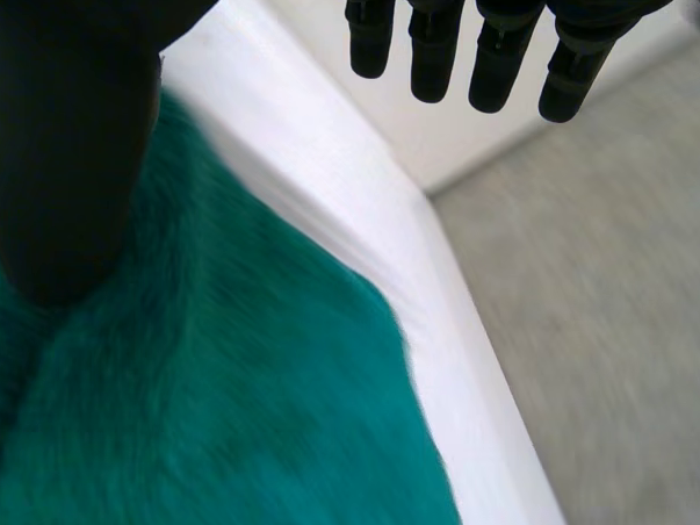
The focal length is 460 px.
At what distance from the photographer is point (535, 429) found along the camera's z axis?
0.632 meters

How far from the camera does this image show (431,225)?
0.786 meters

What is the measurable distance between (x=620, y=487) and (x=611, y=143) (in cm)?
52.3

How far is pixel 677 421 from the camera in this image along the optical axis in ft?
1.790

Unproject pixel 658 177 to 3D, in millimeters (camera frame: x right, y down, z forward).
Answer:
(465, -128, 684)

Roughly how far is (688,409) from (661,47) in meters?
0.590

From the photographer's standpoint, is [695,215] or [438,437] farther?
[695,215]

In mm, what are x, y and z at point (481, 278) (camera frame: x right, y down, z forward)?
(225, 27, 789)

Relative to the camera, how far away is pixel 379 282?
0.418 meters

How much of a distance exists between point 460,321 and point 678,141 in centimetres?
44.5

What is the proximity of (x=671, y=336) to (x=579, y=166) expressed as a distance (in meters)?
0.317

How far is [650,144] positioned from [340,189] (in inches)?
21.86

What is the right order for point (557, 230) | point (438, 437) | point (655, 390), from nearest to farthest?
point (438, 437), point (655, 390), point (557, 230)

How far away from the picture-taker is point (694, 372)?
556 mm

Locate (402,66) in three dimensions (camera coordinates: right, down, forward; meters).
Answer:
(0.079, -0.297, 0.693)

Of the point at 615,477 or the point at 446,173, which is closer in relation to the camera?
the point at 615,477

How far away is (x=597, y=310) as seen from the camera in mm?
654

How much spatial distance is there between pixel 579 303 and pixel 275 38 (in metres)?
0.554

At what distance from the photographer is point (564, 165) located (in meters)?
0.787

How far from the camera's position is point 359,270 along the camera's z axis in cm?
39.4

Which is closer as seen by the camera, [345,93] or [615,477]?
[615,477]

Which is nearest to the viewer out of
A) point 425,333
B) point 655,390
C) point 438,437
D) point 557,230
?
point 438,437

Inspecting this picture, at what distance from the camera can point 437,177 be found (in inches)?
35.03
